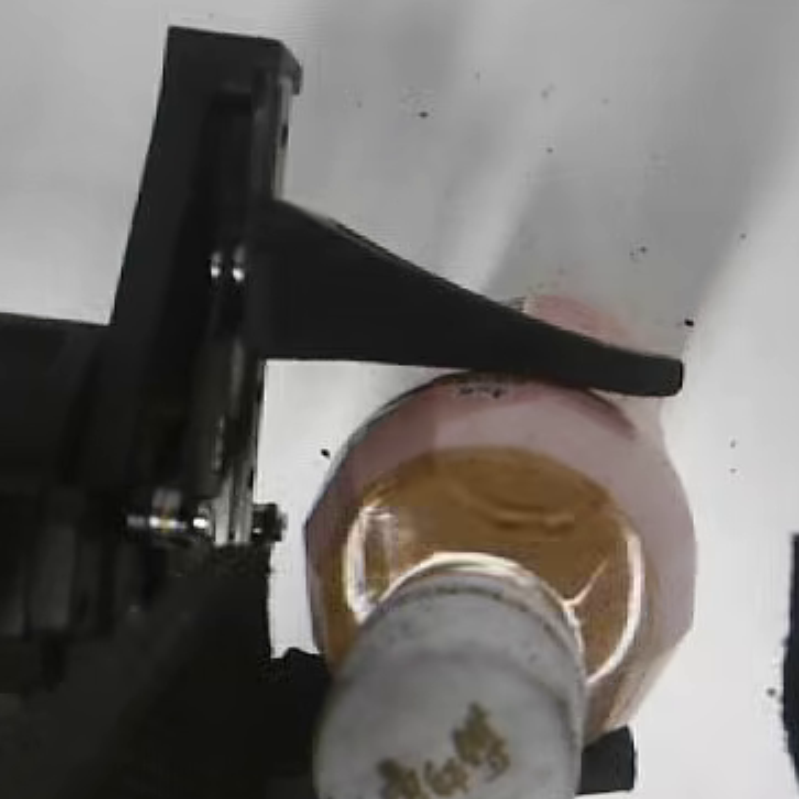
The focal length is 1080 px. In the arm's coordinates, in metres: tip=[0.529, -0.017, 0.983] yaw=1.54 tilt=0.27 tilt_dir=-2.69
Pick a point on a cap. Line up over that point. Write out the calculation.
Cap: at (454, 731)
Going straight down, the gripper lands at: (539, 603)
Gap right in the image ~ -0.008 m
Gap up in the image ~ -0.011 m
Image right, in the arm's axes = (cos(yaw), sin(yaw)) = (cos(1.54), sin(1.54)) = (0.031, 1.000)
Image up, in the arm's axes = (-sin(yaw), cos(yaw)) = (-1.000, 0.031)
Move = gap right * image right + gap up * image up = -0.008 * (0.031, 1.000) + (-0.011) * (-1.000, 0.031) = (0.011, -0.008) m
Goal = tip + move = (0.529, -0.017) + (0.011, -0.008) = (0.540, -0.025) m
Length of the move = sqrt(0.011**2 + (-0.008)**2) = 0.014 m
Lined up already (within 0.02 m)? 0.014 < 0.02, so yes
